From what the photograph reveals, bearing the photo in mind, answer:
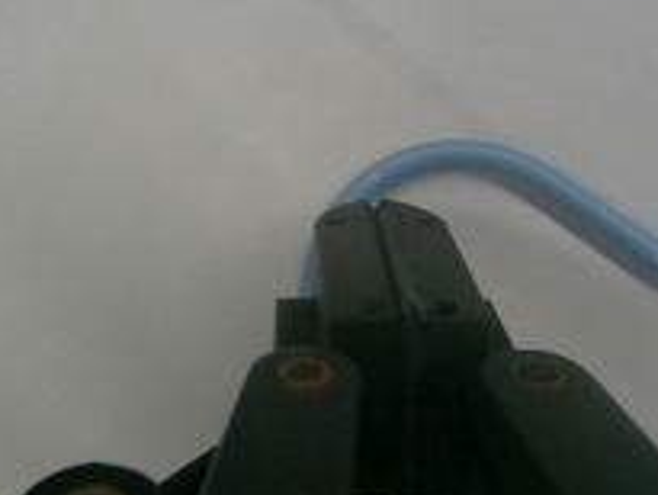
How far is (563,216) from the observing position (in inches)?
4.34

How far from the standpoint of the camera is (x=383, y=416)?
0.07 m

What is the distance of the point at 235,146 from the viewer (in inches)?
4.76

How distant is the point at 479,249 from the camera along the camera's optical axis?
0.11m

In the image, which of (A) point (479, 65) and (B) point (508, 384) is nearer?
(B) point (508, 384)

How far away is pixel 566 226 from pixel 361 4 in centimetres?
5.2

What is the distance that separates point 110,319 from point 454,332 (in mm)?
68

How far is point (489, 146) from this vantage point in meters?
0.11

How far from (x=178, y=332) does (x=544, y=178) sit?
0.211 ft

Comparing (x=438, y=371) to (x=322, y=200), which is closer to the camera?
(x=438, y=371)

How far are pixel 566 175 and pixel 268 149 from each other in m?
0.05

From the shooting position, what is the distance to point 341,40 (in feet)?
0.40

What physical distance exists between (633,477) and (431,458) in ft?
0.08

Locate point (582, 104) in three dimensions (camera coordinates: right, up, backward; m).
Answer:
(0.041, 0.023, -0.113)

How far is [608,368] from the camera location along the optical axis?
4.12 inches

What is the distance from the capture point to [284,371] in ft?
0.23

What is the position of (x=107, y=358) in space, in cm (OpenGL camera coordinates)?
(-3.7, -1.9, -11.7)

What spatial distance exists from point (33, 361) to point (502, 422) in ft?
0.28

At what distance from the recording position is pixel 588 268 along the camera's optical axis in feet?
0.35

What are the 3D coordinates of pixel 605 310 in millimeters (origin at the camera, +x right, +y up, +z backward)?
(42, -9, -106)
